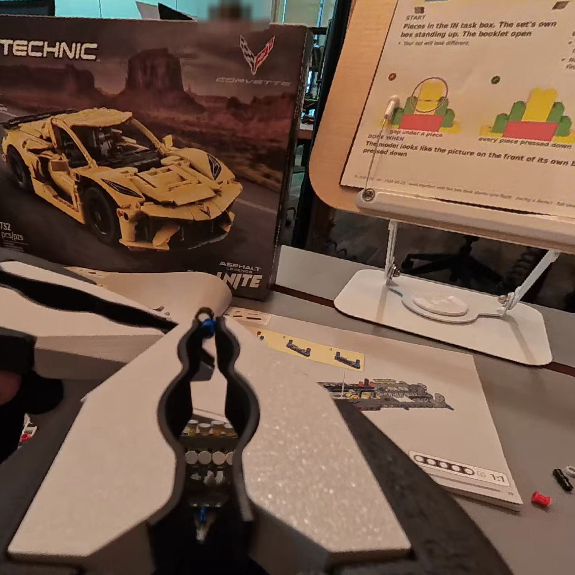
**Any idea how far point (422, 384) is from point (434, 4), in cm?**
34.4 centimetres

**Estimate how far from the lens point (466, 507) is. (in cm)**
26.8 centimetres

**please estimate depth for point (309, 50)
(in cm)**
44.5 centimetres

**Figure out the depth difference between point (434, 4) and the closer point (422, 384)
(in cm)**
6.8 centimetres

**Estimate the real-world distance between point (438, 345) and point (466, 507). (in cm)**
21.6 centimetres

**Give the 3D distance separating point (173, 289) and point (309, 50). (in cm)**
26.0 centimetres

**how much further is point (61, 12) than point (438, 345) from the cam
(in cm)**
399.9 centimetres

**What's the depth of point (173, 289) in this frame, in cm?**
44.5 centimetres

